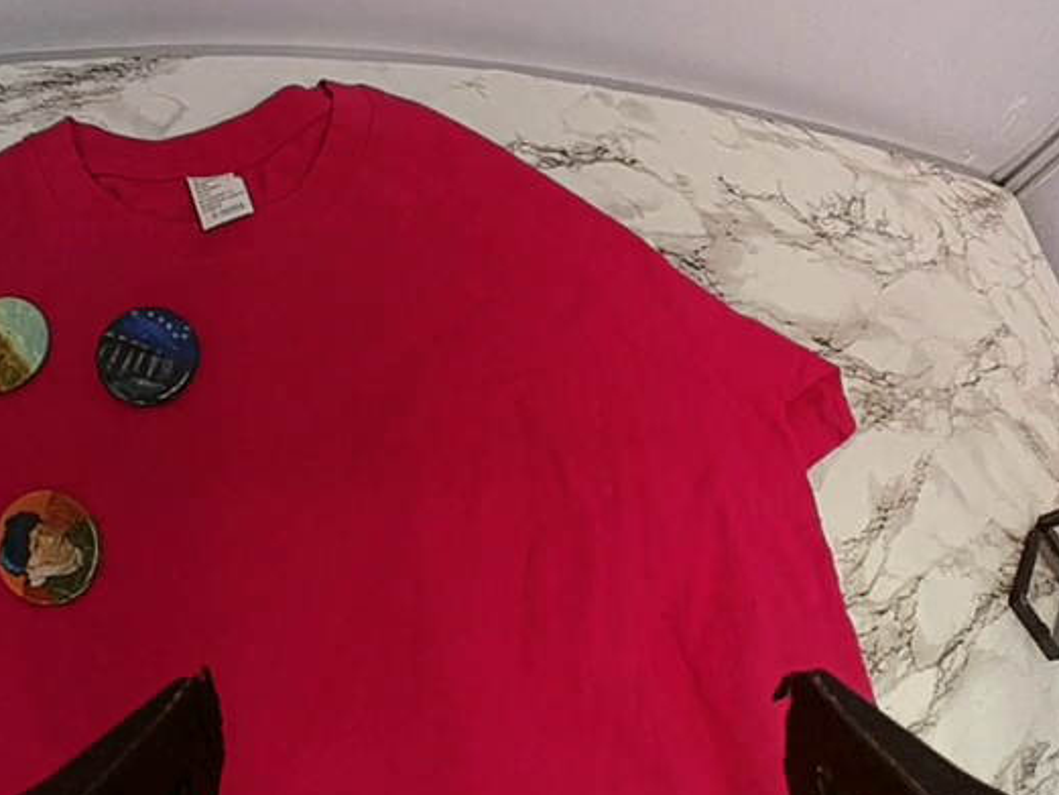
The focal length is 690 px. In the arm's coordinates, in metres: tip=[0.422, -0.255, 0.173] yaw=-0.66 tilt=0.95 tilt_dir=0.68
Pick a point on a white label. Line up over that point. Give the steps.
White label: pixel (222, 198)
Spot straight below the gripper: (370, 706)
Gap right in the image ≈ -0.086 m
Gap up in the image ≈ 0.210 m
Image right, in the arm's axes = (cos(yaw), sin(yaw)) = (cos(-0.66), sin(-0.66)) = (0.790, -0.613)
Image up, in the arm's axes = (-sin(yaw), cos(yaw)) = (0.613, 0.790)
Move = gap right · image right + gap up · image up = -0.086 · (0.790, -0.613) + 0.210 · (0.613, 0.790) = (0.061, 0.219) m
Target = tip + move = (0.422, -0.255) + (0.061, 0.219) = (0.483, -0.036) m
Distance to move = √(0.061² + 0.219²) = 0.227 m
Lined up to begin with (within 0.02 m)? 0.227 ≥ 0.02, so no
